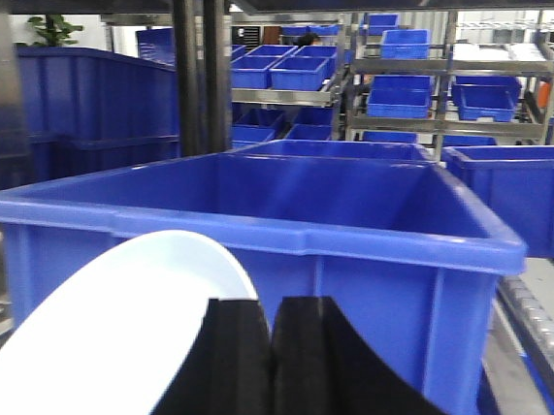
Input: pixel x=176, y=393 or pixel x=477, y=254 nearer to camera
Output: pixel x=176, y=393
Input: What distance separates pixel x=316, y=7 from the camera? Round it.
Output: 0.99 m
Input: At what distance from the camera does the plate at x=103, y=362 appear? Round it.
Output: 0.25 m
